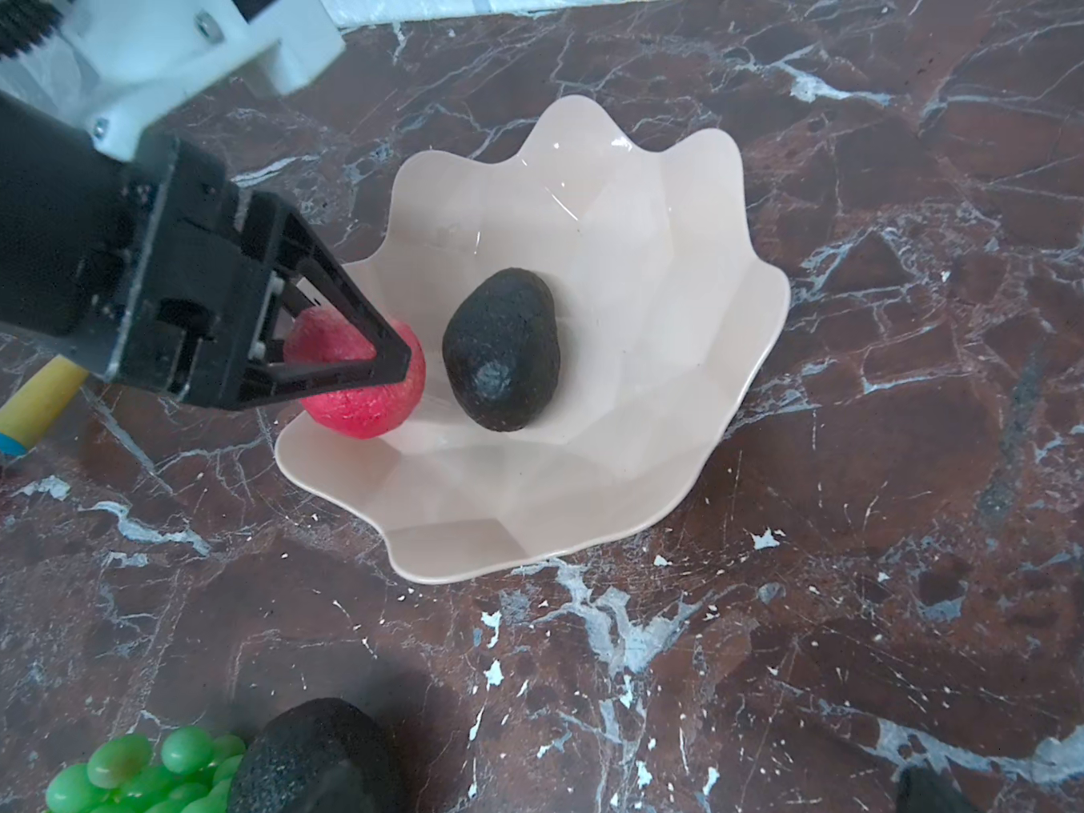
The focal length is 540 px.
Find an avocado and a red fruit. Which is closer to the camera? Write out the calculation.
Avocado: at (499, 334), depth ≈ 26.1 cm
Red fruit: at (366, 411), depth ≈ 23.3 cm
Compare the depths: 23.3 < 26.1
Answer: red fruit
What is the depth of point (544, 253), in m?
0.326
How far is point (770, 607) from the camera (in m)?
0.244
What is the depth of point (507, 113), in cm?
42.2
